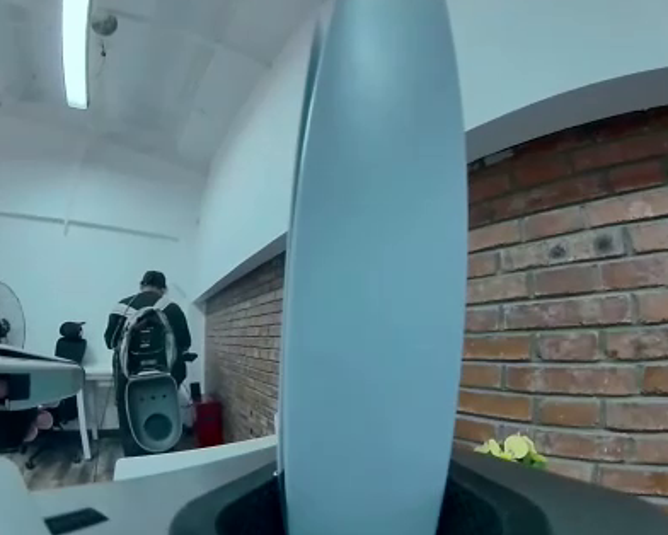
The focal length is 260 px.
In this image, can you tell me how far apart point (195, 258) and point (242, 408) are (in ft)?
6.31

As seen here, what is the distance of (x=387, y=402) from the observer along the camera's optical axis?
0.06 metres

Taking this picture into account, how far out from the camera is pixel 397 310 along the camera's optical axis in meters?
0.06

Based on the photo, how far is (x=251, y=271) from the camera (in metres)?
1.61

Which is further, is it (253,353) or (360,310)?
(253,353)

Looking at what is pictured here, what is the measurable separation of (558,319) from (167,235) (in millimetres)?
3349

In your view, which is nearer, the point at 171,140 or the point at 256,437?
the point at 256,437

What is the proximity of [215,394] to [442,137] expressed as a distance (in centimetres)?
256.1

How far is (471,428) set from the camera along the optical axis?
0.42m

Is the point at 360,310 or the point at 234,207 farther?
the point at 234,207

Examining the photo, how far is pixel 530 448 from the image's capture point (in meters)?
0.22

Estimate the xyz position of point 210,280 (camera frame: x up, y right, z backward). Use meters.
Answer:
(-0.074, -0.942, -1.919)

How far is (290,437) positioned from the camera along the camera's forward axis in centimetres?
5.6

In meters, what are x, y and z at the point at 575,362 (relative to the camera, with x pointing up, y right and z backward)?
(-0.143, 0.408, -0.307)

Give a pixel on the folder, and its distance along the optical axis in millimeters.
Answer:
(370, 280), 61 millimeters

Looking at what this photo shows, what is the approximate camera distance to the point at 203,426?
179.1 cm

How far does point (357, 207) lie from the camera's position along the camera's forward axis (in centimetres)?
6.4

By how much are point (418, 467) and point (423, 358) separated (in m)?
0.03
